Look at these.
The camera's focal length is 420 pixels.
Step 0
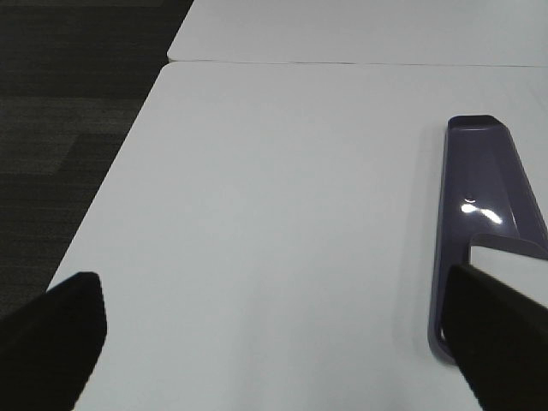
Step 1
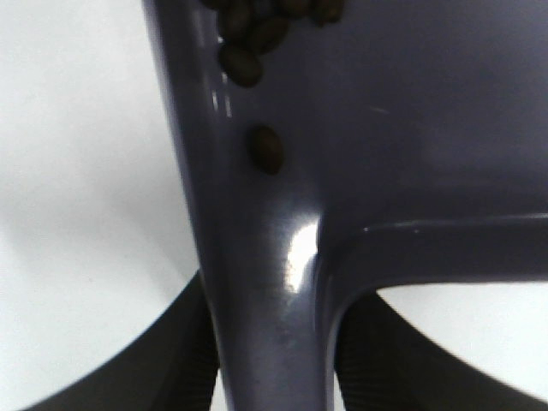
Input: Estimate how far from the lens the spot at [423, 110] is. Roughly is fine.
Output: 11 centimetres
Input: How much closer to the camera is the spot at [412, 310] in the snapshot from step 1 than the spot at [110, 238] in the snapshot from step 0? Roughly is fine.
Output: 31 centimetres
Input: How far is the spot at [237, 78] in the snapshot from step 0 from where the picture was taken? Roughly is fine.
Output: 63 centimetres
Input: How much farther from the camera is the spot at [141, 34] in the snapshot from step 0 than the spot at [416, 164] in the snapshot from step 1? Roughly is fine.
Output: 207 centimetres
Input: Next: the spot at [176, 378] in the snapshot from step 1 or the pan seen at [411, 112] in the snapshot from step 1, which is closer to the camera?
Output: the spot at [176, 378] in the snapshot from step 1
